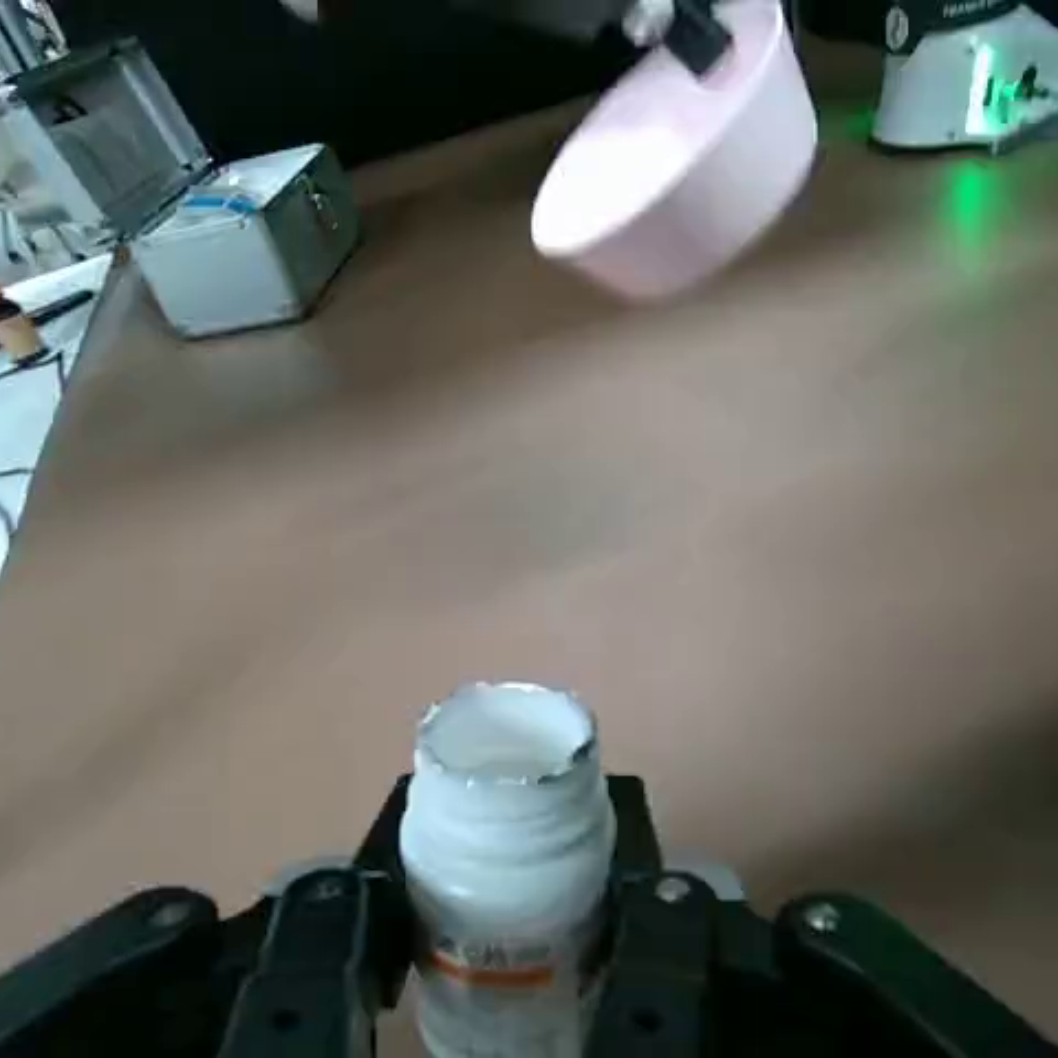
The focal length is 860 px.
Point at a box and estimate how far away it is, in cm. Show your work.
Position in the image: (239, 243)
Opposite edges: (79, 53), (314, 304)
Size in pixels = √((314 − 79)² + (304 − 53)²) = 344 px
Physical size ≈ 37.3 cm
Distance = focal length × physical size ÷ size in pixels = 860 × 37.3 ÷ 344 = 93.2 cm
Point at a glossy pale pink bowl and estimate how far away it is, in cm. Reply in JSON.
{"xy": [679, 219], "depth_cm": 33.0}
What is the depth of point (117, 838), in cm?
43.6
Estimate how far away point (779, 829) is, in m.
0.362
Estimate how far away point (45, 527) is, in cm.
70.2
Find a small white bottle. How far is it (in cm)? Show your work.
Position in the image: (508, 821)
Opposite edges: (406, 870), (607, 870)
Size in pixels = 607 − 406 = 201 px
Physical size ≈ 2.8 cm
Distance = focal length × physical size ÷ size in pixels = 860 × 2.8 ÷ 201 = 12.0 cm
